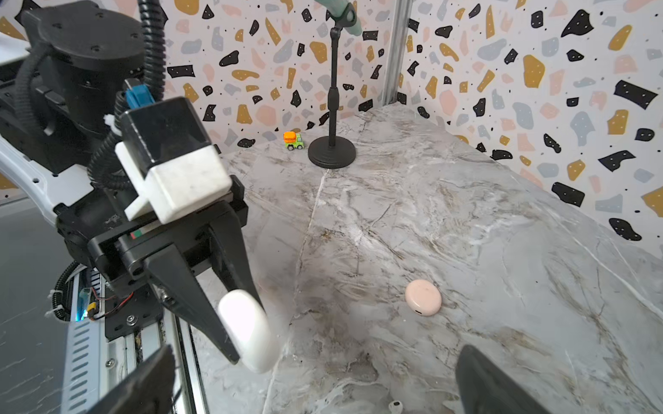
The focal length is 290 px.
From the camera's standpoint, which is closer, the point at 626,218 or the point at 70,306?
the point at 70,306

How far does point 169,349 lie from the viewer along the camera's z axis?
91 millimetres

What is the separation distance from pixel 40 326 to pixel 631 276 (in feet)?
2.907

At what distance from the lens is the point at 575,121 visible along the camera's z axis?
564mm

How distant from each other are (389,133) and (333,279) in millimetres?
453

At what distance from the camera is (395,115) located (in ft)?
2.749

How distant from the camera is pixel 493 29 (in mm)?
626

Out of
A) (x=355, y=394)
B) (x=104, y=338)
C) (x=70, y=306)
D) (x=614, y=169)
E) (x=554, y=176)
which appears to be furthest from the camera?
(x=554, y=176)

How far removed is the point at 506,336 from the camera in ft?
1.330

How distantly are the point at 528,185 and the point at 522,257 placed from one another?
20.8 cm

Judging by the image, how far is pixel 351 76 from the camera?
0.835 m

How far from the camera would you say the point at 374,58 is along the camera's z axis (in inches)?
33.20

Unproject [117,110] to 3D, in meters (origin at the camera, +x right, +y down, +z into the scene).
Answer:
(-0.111, -0.047, 0.142)

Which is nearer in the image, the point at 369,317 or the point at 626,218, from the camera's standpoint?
the point at 369,317

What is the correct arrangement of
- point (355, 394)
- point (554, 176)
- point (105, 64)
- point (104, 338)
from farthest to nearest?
point (554, 176) > point (104, 338) > point (355, 394) > point (105, 64)

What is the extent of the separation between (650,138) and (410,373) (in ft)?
1.733

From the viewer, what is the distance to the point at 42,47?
0.155 metres

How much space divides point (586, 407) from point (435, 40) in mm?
737

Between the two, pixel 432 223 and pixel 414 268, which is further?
pixel 432 223

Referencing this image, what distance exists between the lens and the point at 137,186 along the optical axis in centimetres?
13.7

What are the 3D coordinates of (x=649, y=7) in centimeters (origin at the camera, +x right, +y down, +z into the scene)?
(46.9, -27.8, 44.2)

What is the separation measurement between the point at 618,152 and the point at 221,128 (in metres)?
0.812

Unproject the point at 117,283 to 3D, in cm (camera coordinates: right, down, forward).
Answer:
(-14.2, 4.8, 18.5)
